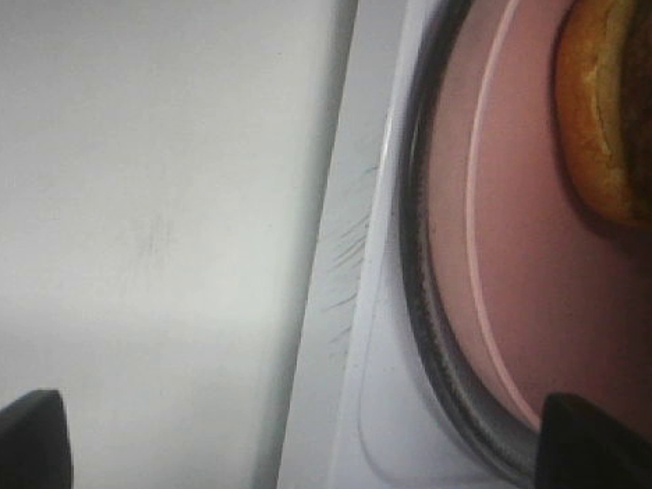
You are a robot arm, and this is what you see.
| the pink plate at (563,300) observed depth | 271 mm |
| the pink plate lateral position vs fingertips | Right 103 mm |
